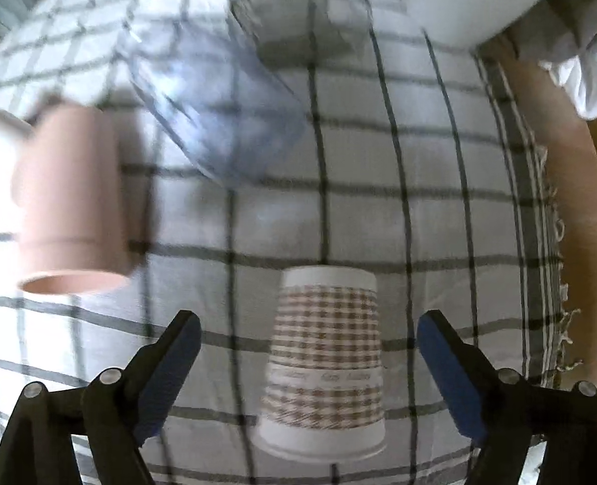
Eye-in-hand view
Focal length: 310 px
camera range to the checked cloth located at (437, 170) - 21.8 centimetres.
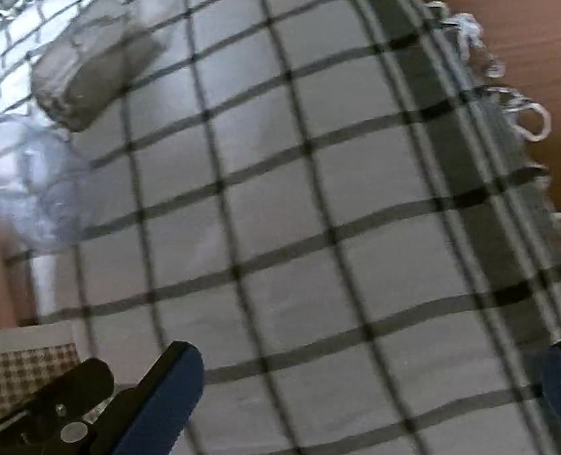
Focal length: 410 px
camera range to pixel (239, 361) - 21.8 centimetres.
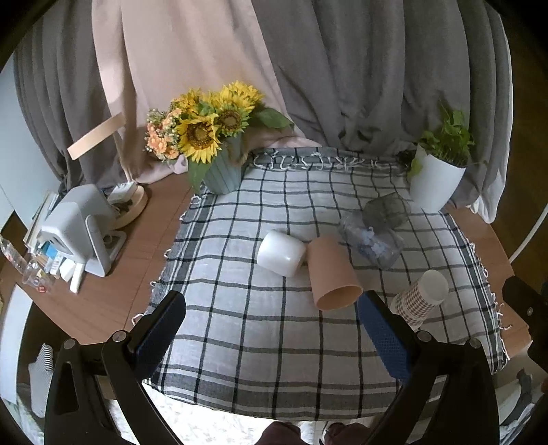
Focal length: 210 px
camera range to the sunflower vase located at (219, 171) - 47.6 centimetres.
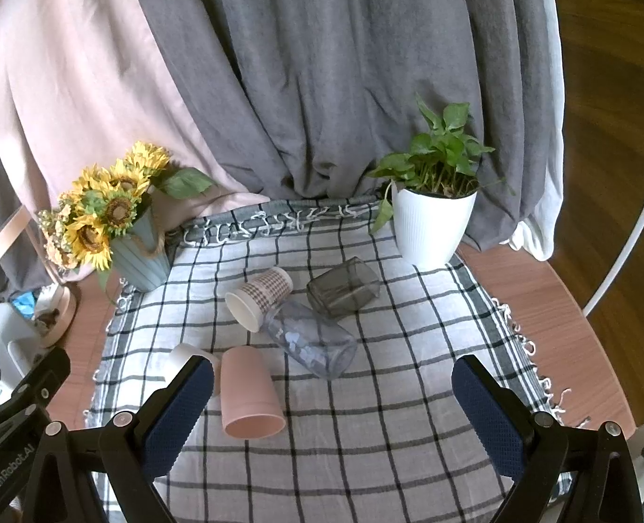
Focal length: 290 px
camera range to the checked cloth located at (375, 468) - 26.7 centimetres.
